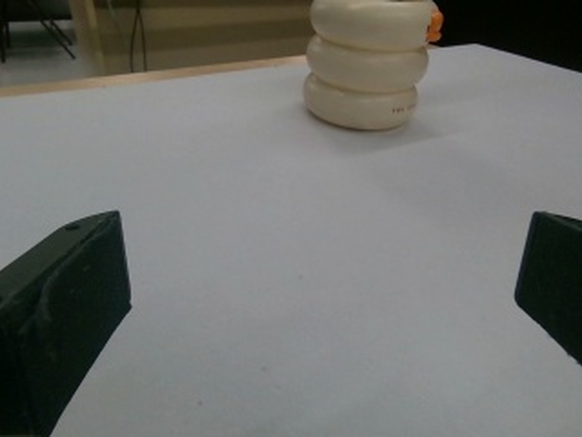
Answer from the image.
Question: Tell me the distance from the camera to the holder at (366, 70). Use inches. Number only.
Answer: 12.0

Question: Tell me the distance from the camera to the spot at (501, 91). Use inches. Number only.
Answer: 18.2

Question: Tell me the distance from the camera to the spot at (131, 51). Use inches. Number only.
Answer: 55.9

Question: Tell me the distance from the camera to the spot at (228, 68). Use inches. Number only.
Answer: 19.9

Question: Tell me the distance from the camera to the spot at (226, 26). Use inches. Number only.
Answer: 60.8

